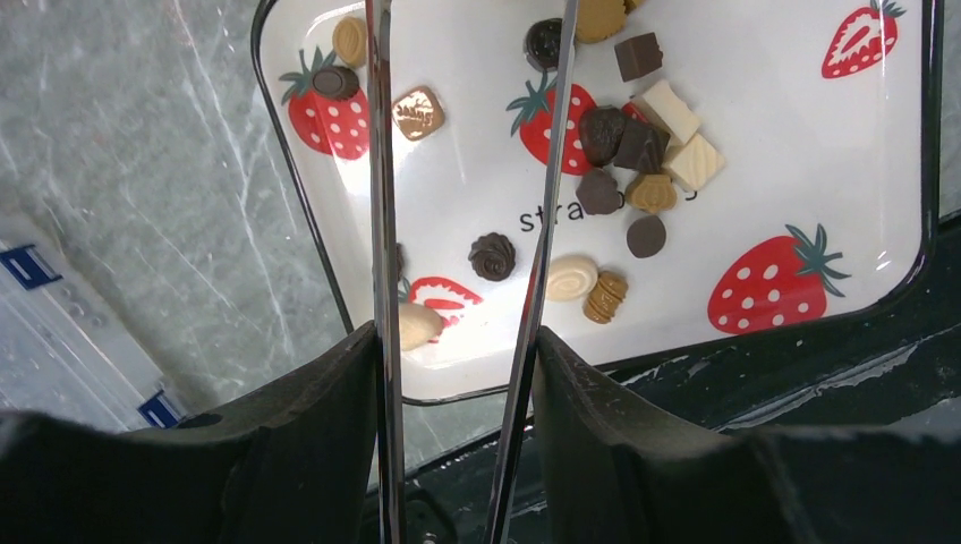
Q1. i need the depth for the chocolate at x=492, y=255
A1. Roughly 293 millimeters

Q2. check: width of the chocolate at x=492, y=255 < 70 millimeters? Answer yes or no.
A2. Yes

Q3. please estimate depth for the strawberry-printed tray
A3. Roughly 297 millimeters

